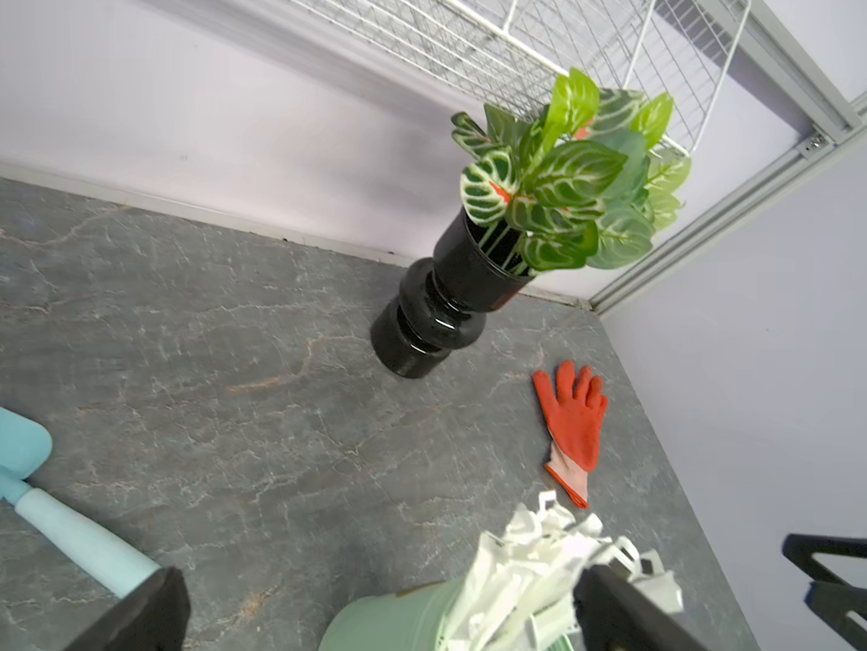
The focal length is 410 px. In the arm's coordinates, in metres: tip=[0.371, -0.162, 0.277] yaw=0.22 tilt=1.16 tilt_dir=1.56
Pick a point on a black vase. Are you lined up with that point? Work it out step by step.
Black vase: pixel (455, 286)
Where the gripper would land, going straight down: (199, 648)
Gap right in the picture ≈ 0.139 m
Gap up in the picture ≈ 0.254 m
Picture right, in the arm's axes = (cos(yaw), sin(yaw)) = (cos(0.22), sin(0.22)) = (0.976, 0.218)
Picture up, in the arm's axes = (-sin(yaw), cos(yaw)) = (-0.218, 0.976)
Move = gap right * picture right + gap up * picture up = 0.139 * (0.976, 0.218) + 0.254 * (-0.218, 0.976) = (0.080, 0.278) m
Goal = tip + move = (0.371, -0.162) + (0.080, 0.278) = (0.451, 0.116) m
Distance to move = sqrt(0.080^2 + 0.278^2) = 0.289 m
Lined up (within 0.02 m)? 0.289 >= 0.02, so no
